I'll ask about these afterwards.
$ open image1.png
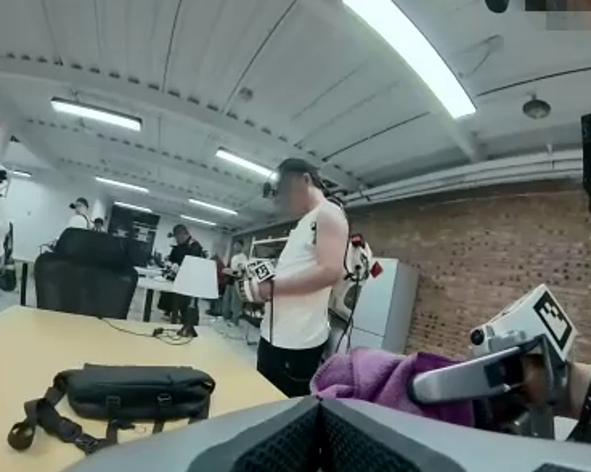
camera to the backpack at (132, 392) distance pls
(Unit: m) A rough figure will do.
Approximately 0.4 m.
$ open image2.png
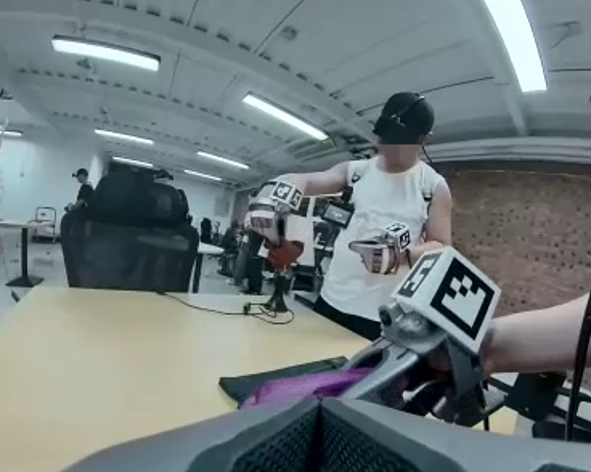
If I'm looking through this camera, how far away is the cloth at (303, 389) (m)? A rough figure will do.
0.2 m, roughly.
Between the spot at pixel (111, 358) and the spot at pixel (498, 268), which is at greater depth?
The spot at pixel (498, 268), I'd say.
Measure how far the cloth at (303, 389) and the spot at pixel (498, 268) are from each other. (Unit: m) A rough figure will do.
They're about 3.0 m apart.
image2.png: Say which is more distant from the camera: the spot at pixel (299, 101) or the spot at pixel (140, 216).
I'd go with the spot at pixel (299, 101).
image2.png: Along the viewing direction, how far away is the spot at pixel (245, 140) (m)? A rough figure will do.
4.8 m from the camera.
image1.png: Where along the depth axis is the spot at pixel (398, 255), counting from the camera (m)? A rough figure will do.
The depth is 3.1 m.
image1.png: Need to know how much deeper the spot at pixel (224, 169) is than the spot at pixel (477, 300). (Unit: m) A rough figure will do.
2.5 m farther.
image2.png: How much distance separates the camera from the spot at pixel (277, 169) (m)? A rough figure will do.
The spot at pixel (277, 169) sits about 5.4 m away.
